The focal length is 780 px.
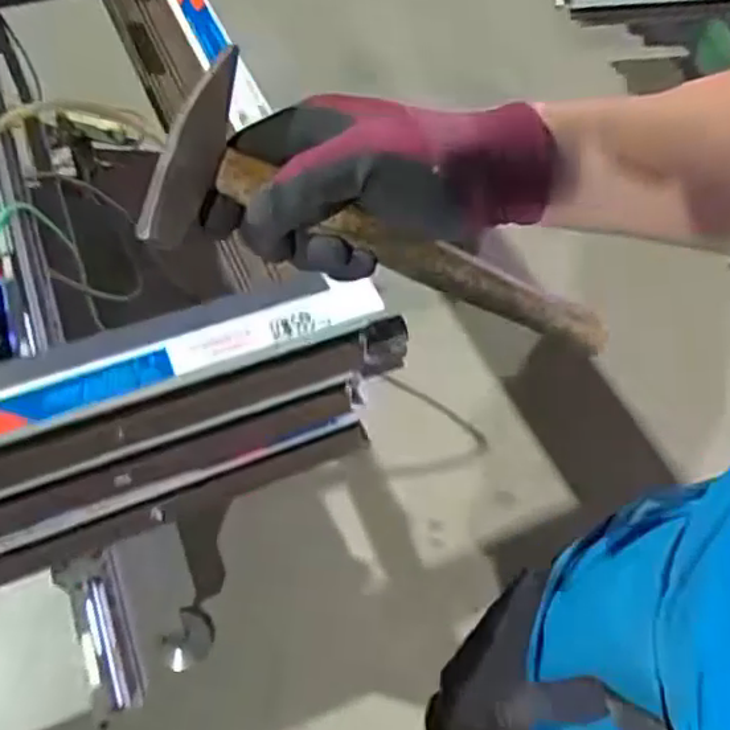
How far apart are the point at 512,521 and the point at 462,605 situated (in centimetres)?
19.1

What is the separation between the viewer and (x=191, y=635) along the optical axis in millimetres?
1369

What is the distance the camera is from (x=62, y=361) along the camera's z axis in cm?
49.2

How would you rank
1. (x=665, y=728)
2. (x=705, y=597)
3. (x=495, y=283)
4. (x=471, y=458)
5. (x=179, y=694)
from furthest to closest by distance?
(x=471, y=458) > (x=179, y=694) > (x=495, y=283) > (x=665, y=728) > (x=705, y=597)

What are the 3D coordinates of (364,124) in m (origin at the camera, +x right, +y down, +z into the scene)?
(0.000, -0.112, 0.363)

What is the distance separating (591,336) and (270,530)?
3.354 feet

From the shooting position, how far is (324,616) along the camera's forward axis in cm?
143.1

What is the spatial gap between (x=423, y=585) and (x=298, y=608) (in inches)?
9.29

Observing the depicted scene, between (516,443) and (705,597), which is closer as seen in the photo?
(705,597)

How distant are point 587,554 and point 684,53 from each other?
2479 millimetres

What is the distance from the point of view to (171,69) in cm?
81.7

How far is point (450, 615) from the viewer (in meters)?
1.434

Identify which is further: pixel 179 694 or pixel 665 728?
pixel 179 694

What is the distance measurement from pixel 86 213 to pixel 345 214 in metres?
1.616

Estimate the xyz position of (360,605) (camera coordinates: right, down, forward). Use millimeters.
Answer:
(-9, 444, 1440)

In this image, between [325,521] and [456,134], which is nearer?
[456,134]

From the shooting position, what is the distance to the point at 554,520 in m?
1.520

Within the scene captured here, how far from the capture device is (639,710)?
39.5 centimetres

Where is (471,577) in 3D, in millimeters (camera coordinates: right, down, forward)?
(201, 401, 1470)

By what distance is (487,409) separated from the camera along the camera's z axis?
1.617 metres

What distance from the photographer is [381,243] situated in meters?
0.428

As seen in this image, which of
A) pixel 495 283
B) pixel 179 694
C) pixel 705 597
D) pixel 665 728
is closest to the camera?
pixel 705 597

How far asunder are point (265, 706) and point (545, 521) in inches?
24.65
